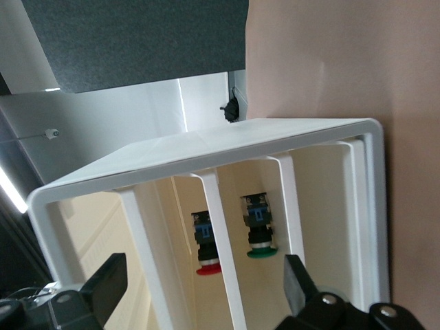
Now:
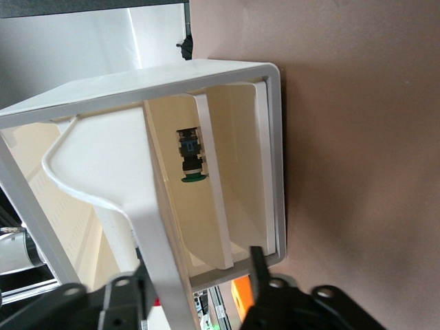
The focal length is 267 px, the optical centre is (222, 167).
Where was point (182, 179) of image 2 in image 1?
[248, 254]
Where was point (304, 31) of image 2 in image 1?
[424, 77]
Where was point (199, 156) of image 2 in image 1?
[268, 226]
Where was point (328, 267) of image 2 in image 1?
out of view
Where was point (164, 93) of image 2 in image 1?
[244, 157]
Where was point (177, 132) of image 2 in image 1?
[244, 198]
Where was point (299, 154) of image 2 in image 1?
[417, 231]
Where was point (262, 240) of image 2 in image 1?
out of view
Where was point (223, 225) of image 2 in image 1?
hidden
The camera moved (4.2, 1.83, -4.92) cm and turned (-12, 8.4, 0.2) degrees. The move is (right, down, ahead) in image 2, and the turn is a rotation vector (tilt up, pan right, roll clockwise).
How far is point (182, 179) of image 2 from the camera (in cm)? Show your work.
In image 1: (248, 254)
Lens distortion: small
Corrected for the turn = (248, 254) rotated by (12, -8.4, -0.2) degrees = (209, 195)
Parallax in x = 209 − 182 = 27 px
Pixels from centre = 209 − 222 = -13 px
Depth = (focal length × move right − pixels from centre × move ahead) / parallax = (267 × 4.2 − (-13) × (-4.92)) / 27 = (1121.4 − 63.96) / 27 = 1057.44 / 27 = 39.2 cm
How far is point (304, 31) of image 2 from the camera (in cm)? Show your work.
In image 1: (424, 77)
Lens distortion: small
Corrected for the turn = (424, 77) rotated by (12, -8.4, -0.2) degrees = (383, 21)
Parallax in x = 383 − 304 = 79 px
Pixels from centre = 383 − 222 = 161 px
Depth = (focal length × move right − pixels from centre × move ahead) / parallax = (267 × 4.2 − 161 × (-4.92)) / 79 = (1121.4 − (-792.12)) / 79 = 1913.52 / 79 = 24.2 cm
